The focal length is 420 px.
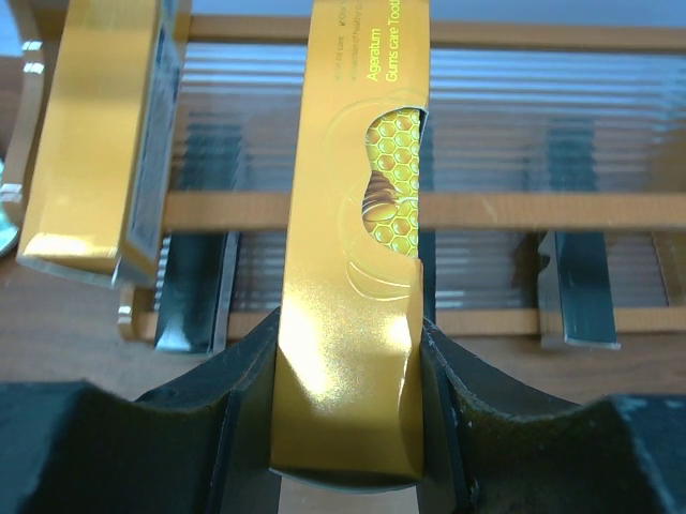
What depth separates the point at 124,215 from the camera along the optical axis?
171 millimetres

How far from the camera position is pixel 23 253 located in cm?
16.3

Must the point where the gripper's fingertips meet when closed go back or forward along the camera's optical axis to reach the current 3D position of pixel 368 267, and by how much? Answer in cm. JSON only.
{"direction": "back", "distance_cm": 3.5}

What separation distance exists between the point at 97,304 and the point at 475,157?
330 mm

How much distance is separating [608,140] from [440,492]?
0.843 ft

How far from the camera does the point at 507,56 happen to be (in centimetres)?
27.2

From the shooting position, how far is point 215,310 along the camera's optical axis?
0.296 meters

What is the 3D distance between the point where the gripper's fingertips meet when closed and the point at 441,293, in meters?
0.244

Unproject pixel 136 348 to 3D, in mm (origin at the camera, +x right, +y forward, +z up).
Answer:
(-181, 352, -71)

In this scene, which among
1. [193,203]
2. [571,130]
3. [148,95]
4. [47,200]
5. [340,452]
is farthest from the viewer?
[571,130]

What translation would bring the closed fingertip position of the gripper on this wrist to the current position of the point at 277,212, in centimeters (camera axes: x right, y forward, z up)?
(-3.8, 7.4, 4.5)

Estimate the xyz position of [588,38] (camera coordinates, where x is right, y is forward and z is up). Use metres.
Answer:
(0.156, 0.273, 0.148)

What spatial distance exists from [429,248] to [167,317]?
19.4 centimetres

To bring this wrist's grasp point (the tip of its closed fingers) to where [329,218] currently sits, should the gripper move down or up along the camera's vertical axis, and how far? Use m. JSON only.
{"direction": "up", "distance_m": 0.030}

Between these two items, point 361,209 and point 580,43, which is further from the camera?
point 580,43

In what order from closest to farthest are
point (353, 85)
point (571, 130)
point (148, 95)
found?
point (353, 85)
point (148, 95)
point (571, 130)

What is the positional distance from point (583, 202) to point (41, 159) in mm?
268

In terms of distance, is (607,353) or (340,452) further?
(607,353)

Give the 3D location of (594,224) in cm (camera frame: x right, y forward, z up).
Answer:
(13.6, 23.5, 2.2)

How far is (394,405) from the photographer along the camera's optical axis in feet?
0.343

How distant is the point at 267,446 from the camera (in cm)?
9.9

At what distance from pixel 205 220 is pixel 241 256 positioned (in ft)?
0.531

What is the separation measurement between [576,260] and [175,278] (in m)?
0.300

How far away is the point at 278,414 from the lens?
10.3cm

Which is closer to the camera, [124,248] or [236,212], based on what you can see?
[124,248]

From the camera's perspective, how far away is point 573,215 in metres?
0.234

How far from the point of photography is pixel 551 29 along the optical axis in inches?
10.72
